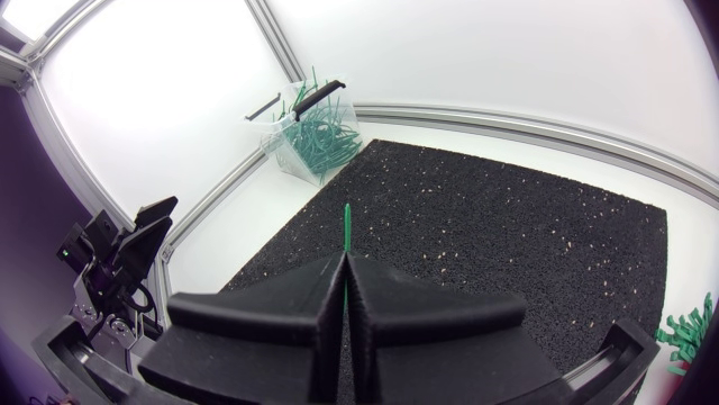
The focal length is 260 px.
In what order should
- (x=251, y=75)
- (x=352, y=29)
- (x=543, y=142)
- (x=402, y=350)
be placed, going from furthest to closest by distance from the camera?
1. (x=251, y=75)
2. (x=352, y=29)
3. (x=543, y=142)
4. (x=402, y=350)

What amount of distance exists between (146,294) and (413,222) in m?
0.429

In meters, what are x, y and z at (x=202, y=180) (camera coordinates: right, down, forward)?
(-0.443, -0.029, 0.685)

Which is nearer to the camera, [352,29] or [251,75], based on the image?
[352,29]

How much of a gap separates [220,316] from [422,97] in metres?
0.592

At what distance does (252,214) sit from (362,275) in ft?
1.807

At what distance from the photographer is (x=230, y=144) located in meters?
0.719

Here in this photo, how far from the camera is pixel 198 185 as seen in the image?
678 millimetres

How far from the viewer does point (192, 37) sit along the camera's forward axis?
54.4cm

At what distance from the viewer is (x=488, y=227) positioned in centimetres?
28.8

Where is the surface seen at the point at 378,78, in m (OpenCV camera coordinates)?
(0.073, -0.281, 0.597)

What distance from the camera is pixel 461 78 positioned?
437 mm

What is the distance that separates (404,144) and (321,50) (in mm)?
391

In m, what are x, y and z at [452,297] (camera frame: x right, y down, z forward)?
(0.022, 0.023, 0.048)

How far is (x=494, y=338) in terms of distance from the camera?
3.7 centimetres

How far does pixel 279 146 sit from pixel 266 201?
0.155 metres

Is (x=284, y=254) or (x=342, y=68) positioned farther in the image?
(x=342, y=68)

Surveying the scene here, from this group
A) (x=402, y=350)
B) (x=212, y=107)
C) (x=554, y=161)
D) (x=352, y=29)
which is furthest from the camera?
(x=212, y=107)

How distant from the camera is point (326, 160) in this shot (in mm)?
509

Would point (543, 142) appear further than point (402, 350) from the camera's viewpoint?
Yes

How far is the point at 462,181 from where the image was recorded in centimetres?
36.4

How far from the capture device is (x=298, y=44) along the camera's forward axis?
2.282 feet

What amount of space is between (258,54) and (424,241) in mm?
730
